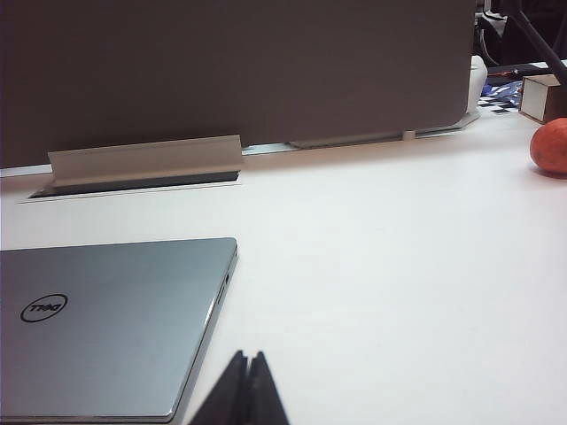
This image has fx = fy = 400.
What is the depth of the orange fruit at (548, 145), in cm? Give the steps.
Physical size ≈ 7.6 cm
Edge pixels: (548, 122), (548, 175)
Size in the image = 175 - 122 = 53 px
Distance from the camera = focal length * physical size / size in the image = 400 * 7.6 / 53 = 57.4 cm
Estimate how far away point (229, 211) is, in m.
0.578
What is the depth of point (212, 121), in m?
0.756
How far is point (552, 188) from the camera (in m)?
0.532
